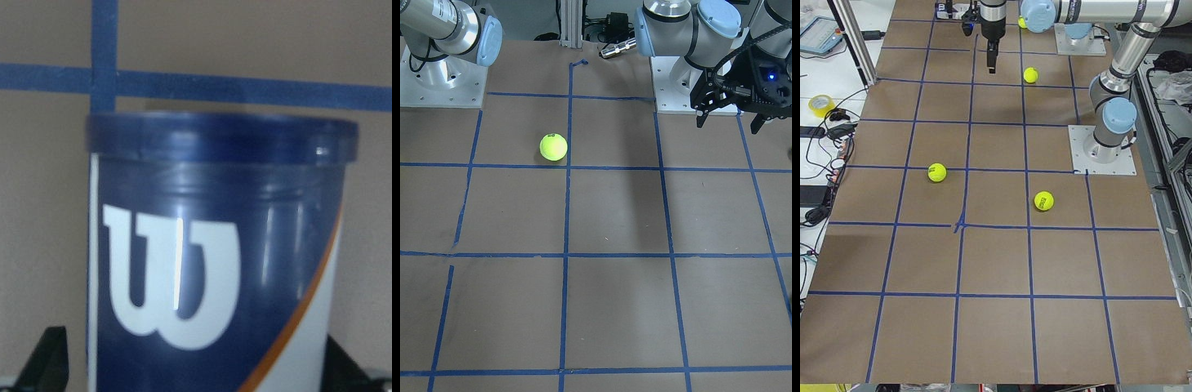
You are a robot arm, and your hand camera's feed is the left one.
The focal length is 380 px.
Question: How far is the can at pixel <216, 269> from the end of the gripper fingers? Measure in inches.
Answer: 2.0 in

